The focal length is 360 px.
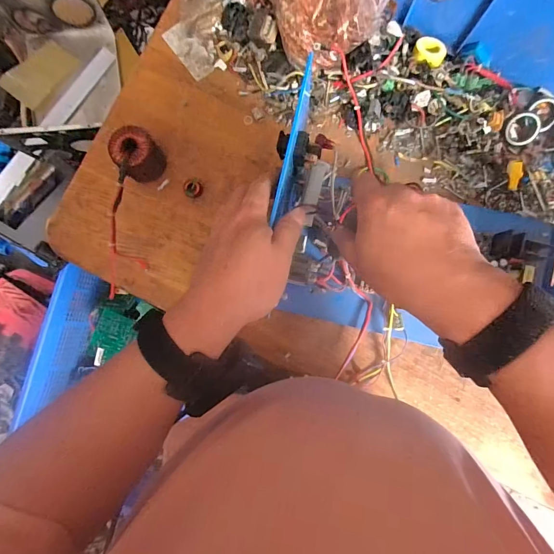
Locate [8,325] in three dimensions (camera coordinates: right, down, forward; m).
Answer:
(-0.905, 0.165, 1.207)

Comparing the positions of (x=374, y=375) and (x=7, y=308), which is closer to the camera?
(x=374, y=375)

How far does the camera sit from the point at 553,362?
0.626ft

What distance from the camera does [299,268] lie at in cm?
47.2

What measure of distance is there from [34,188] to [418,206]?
39.64 inches

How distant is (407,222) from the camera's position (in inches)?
9.49

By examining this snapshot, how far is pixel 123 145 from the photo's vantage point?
50.2cm

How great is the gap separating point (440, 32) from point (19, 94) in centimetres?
95.1

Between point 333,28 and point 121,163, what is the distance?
1.154 feet

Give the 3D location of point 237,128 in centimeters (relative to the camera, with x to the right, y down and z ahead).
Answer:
(-6.4, -24.1, 58.0)

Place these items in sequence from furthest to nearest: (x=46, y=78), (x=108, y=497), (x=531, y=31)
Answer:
(x=46, y=78), (x=531, y=31), (x=108, y=497)

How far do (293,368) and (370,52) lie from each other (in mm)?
484

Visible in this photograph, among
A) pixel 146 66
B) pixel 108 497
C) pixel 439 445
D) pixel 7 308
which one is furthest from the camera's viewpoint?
pixel 7 308

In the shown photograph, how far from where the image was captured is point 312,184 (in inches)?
13.82

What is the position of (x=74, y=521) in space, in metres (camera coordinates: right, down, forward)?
(-0.125, 0.152, 0.222)

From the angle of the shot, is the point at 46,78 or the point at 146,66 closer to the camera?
the point at 146,66

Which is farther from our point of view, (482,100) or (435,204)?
(482,100)

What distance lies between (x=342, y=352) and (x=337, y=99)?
0.40m

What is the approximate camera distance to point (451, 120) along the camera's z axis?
0.55m

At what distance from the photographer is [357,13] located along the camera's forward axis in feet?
1.57

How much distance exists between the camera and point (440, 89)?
1.744 feet

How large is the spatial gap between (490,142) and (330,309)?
0.36 metres

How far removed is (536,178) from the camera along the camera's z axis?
55.6 cm
